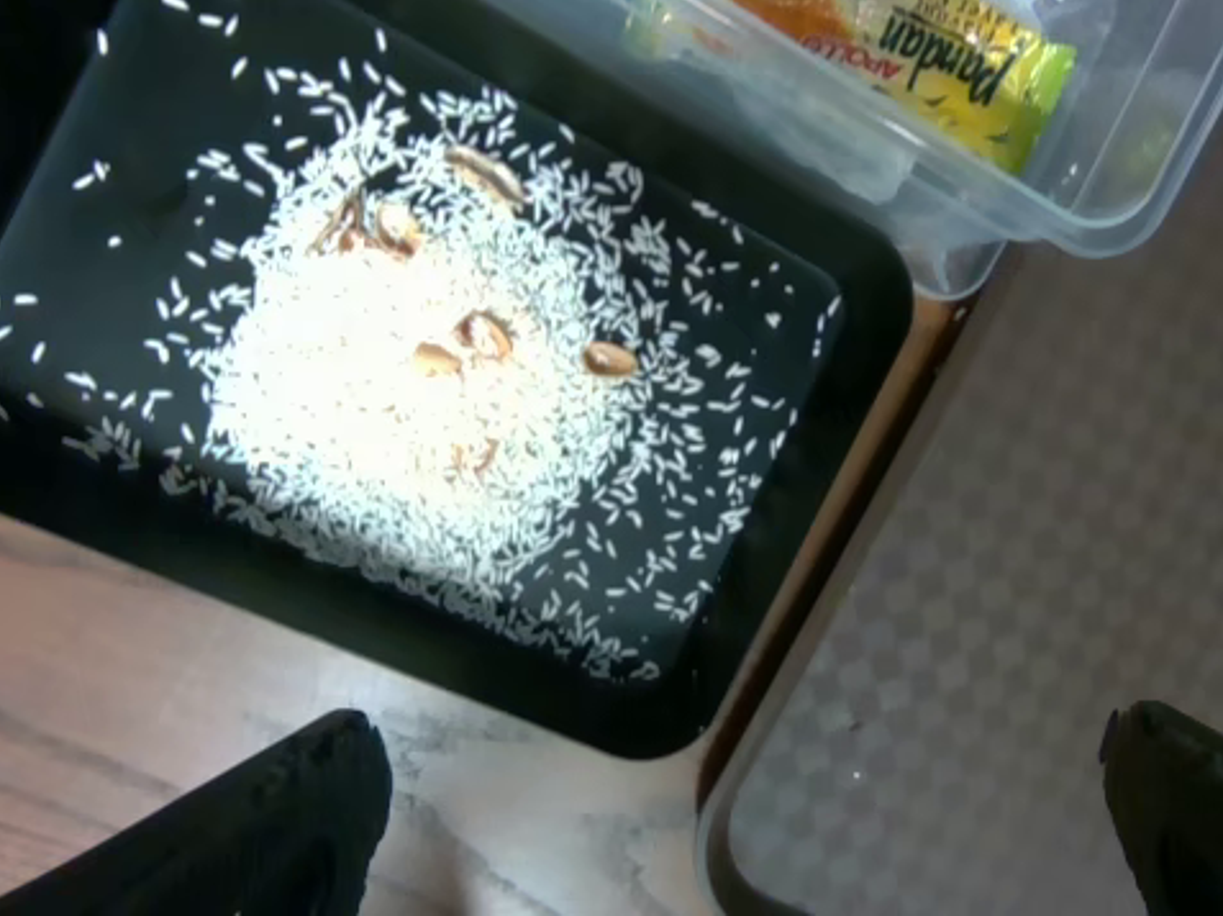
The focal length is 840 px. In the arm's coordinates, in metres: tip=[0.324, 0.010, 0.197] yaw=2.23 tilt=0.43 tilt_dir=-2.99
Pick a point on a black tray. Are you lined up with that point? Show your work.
Black tray: pixel (11, 39)
Where the gripper would land: (609, 505)
Error right in the picture ≈ -0.166 m
Error up in the picture ≈ 0.136 m
Picture right, in the arm's axes = (cos(yaw), sin(yaw)) = (cos(2.23), sin(2.23)) = (-0.612, 0.790)
Picture up, in the arm's axes = (-sin(yaw), cos(yaw)) = (-0.790, -0.612)
Move = error right · picture right + error up · picture up = -0.166 · (-0.612, 0.790) + 0.136 · (-0.790, -0.612) = (-0.006, -0.214) m
Goal = tip + move = (0.324, 0.010) + (-0.006, -0.214) = (0.318, -0.204) m
Distance to move = √((-0.006)² + (-0.214)²) = 0.214 m
Lined up (within 0.02 m)? 0.214 ≥ 0.02, so no
